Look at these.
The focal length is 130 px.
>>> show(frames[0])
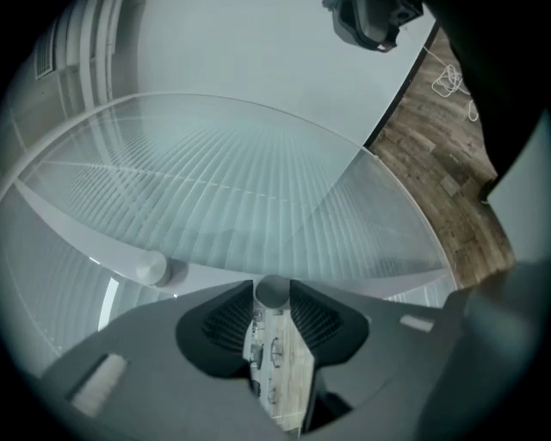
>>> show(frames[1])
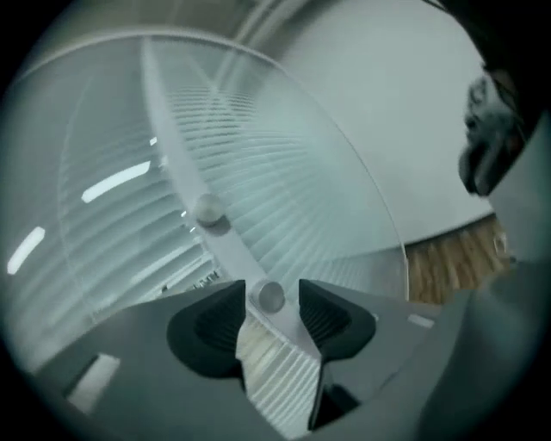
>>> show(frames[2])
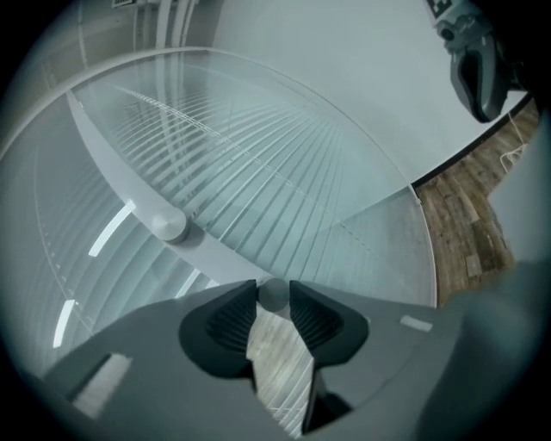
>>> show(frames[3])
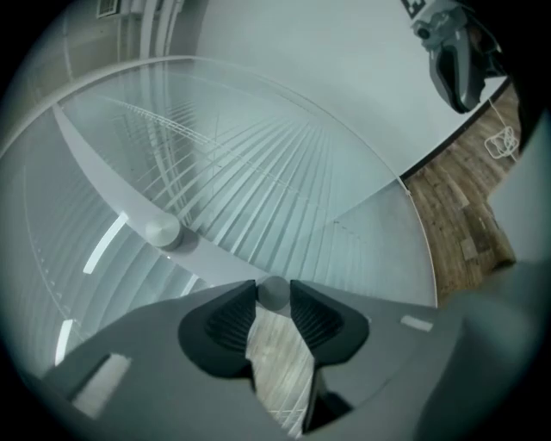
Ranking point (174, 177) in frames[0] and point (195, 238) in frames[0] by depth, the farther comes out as point (174, 177) in frames[0].
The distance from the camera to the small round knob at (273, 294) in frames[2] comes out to 4.0 in.
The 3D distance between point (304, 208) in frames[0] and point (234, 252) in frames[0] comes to 6.3 in.
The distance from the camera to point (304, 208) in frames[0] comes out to 10.2 in.
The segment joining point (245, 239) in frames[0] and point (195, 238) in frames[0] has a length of 2.7 in.
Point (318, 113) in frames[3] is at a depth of 24.5 in.
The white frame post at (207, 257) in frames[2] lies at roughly 4.1 in from the camera.
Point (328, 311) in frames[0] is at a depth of 2.4 in.
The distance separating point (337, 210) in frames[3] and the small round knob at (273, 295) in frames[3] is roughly 9.1 in.
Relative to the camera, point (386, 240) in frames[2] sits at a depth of 12.2 in.
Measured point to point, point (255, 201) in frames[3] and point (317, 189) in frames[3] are 5.9 in apart.
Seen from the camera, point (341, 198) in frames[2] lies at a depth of 11.0 in.
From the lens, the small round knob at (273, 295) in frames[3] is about 4.1 in away.
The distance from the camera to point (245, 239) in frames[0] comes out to 7.1 in.
